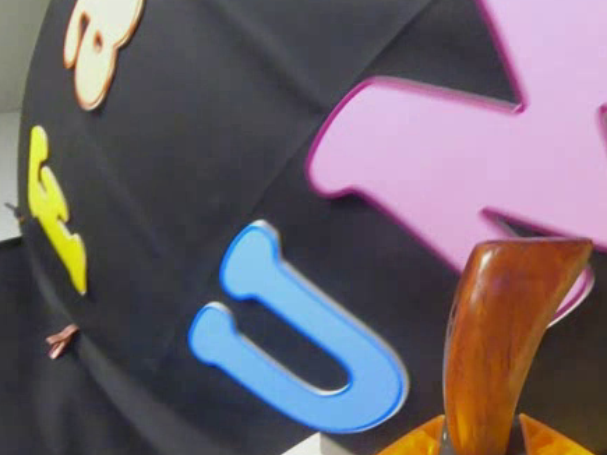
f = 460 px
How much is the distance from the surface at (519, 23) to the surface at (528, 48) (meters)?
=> About 0.025 m.
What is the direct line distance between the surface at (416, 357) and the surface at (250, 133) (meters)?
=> About 0.330 m.
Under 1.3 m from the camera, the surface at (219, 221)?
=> Yes.
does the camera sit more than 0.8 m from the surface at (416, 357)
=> No.
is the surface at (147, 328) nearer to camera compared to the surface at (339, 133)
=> No.
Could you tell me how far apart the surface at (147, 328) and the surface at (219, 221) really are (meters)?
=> About 0.304 m.
